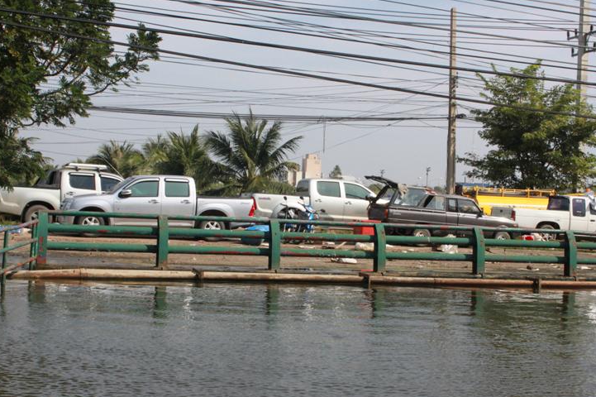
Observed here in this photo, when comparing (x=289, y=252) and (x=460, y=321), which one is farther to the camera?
(x=289, y=252)

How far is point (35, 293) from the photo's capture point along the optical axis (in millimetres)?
11802

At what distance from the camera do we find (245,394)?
6.67 m

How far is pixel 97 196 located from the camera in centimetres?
2162

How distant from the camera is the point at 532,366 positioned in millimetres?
8228

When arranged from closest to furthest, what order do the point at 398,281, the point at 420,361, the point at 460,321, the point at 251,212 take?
the point at 420,361, the point at 460,321, the point at 398,281, the point at 251,212

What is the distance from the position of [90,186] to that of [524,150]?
73.2 ft

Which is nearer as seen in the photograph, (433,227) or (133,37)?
(433,227)

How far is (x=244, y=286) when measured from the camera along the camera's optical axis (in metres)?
13.8

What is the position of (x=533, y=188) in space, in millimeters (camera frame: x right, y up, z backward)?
(11172, 450, -38015)

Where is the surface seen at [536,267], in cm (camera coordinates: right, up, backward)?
(601, -174, -2023)

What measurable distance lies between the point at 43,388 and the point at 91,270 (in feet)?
23.4

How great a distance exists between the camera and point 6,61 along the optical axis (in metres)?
21.4

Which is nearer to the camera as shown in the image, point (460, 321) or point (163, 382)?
point (163, 382)

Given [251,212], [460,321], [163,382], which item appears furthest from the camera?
[251,212]

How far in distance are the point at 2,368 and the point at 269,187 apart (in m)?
31.9

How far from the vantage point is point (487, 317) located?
1153cm

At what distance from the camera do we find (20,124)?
21.1m

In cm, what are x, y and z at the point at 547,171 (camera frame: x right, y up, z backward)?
(1197, 129, -3843)

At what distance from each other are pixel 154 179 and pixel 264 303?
11.4 meters

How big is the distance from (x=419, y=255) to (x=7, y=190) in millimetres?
12751

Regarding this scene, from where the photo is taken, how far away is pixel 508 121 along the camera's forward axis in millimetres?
38540

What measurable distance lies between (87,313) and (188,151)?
108 ft
